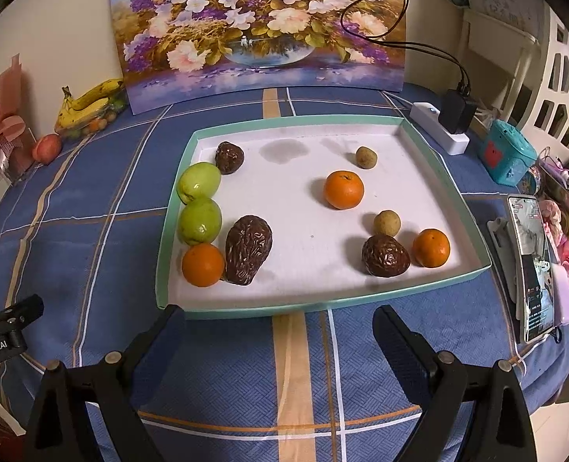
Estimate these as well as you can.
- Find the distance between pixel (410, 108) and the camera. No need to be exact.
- 373 mm
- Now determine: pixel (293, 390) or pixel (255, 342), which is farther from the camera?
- pixel (255, 342)
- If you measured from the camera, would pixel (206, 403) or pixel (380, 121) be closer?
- pixel (206, 403)
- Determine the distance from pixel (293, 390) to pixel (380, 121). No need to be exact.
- 324 mm
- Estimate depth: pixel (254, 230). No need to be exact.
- 184 mm
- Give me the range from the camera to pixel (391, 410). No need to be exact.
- 128 mm
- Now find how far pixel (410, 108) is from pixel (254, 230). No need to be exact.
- 405 mm
